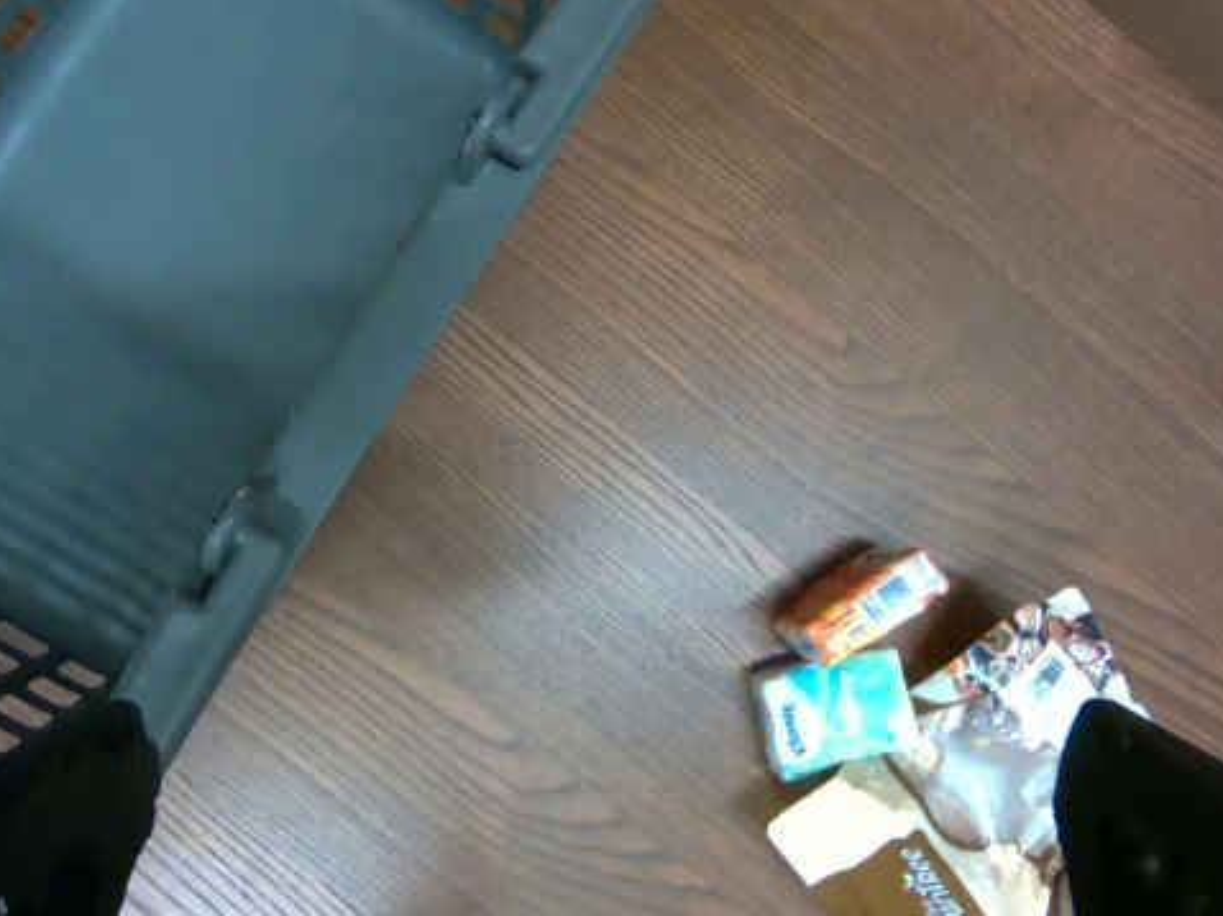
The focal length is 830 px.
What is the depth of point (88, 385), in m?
0.403
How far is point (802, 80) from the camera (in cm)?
47.1
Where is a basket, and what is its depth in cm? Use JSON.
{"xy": [131, 211], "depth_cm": 40.8}
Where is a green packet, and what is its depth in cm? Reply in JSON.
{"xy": [835, 710], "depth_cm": 42.5}
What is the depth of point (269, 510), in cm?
16.9
